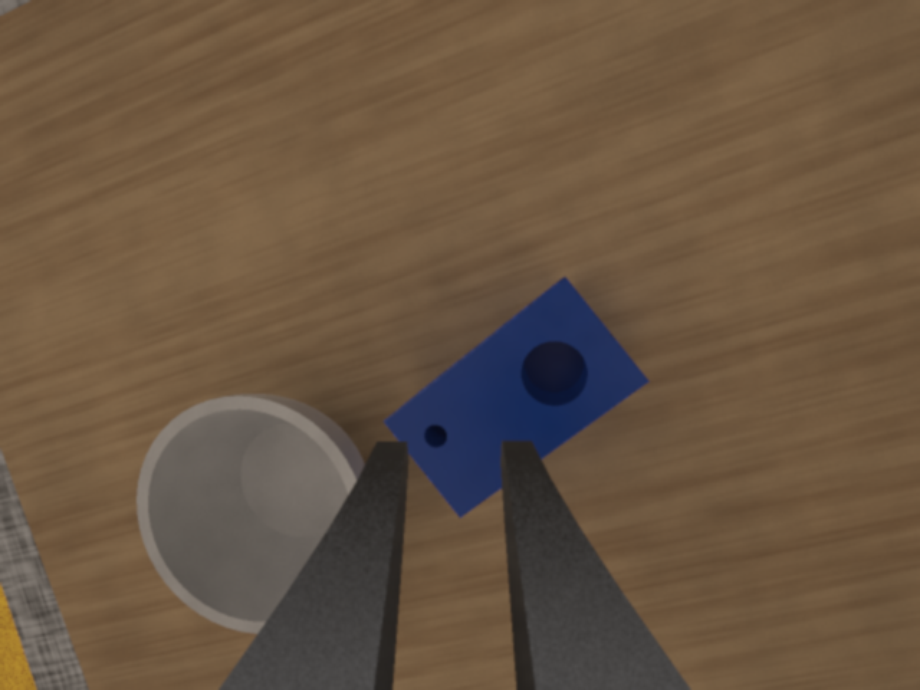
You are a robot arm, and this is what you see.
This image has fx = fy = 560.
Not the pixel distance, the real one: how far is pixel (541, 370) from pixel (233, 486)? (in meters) Roughly 0.138m
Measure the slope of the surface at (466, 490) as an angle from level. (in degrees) Roughly 0 degrees
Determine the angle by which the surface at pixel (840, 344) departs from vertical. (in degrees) Roughly 90 degrees
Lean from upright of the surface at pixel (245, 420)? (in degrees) Roughly 28 degrees
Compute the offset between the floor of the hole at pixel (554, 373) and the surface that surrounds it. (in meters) Roughly 0.021m
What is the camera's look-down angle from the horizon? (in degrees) Roughly 79 degrees
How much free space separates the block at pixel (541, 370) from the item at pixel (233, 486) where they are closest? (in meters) Roughly 0.021m
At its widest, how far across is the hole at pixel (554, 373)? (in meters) Roughly 0.019m
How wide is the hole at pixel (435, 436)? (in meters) Roughly 0.007m
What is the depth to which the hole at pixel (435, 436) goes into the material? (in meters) Roughly 0.013m
